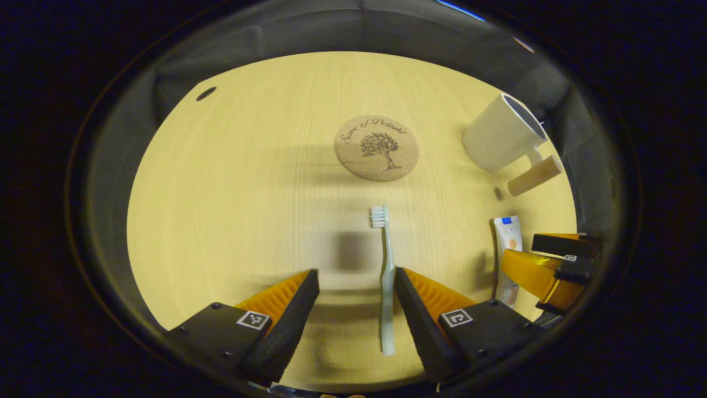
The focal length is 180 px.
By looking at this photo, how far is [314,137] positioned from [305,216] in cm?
11.5

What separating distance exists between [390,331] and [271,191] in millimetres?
215

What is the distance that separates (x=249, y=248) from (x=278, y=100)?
0.849 ft

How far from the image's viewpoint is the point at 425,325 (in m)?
0.069

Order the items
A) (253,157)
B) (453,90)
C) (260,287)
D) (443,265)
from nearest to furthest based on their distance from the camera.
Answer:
(260,287) → (443,265) → (253,157) → (453,90)

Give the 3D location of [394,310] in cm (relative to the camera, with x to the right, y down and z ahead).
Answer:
(4.2, 12.7, 15.0)

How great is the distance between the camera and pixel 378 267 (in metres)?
0.167

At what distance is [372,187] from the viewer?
0.191m

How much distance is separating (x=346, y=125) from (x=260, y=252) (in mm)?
204

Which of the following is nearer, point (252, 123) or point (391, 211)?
point (391, 211)

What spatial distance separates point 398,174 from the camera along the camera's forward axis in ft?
0.645

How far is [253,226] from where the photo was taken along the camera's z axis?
0.554 feet

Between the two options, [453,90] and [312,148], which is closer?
[312,148]

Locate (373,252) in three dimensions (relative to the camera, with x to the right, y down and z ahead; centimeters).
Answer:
(2.0, 5.6, 17.2)

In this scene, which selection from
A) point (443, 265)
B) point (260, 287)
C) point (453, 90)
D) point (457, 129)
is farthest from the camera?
point (453, 90)

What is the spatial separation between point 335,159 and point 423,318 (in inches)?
7.53

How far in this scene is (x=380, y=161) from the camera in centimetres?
20.0

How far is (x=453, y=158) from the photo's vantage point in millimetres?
215

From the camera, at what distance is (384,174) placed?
195 millimetres

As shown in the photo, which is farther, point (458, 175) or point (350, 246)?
point (458, 175)

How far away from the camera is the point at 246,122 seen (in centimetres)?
21.2

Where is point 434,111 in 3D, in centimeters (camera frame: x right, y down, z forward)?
(14.1, -18.0, 24.4)

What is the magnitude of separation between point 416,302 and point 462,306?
0.104 feet
